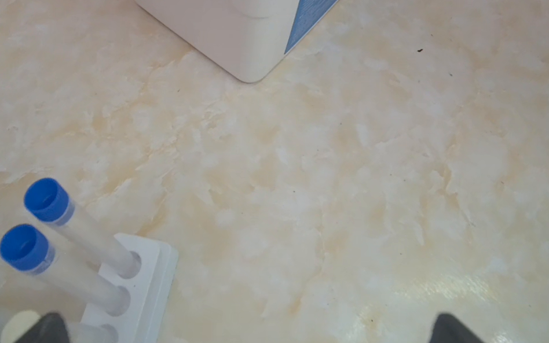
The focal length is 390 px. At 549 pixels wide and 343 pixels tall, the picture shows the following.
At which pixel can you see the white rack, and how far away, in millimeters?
(147, 283), 267 millimeters

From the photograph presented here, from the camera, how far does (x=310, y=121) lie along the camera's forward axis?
38.8cm

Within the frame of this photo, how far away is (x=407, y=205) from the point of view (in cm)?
36.6

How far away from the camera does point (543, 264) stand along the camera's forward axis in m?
0.360

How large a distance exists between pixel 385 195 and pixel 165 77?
0.790 ft

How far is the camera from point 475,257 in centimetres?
35.5

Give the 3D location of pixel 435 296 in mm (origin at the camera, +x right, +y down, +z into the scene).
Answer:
(127, 90, 339)

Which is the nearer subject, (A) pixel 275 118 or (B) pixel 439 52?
(A) pixel 275 118

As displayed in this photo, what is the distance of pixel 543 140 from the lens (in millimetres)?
411

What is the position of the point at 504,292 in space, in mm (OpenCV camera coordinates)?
(184, 88, 347)

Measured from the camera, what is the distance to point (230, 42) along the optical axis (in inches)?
13.50

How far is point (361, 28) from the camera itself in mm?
445

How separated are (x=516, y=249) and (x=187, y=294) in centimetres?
28.1

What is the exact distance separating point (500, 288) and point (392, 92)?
188 millimetres

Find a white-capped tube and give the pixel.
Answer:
[22, 327]

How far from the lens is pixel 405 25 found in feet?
1.485

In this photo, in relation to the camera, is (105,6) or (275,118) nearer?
(275,118)

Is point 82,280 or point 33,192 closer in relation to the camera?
point 33,192

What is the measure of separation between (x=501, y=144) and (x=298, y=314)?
256 millimetres
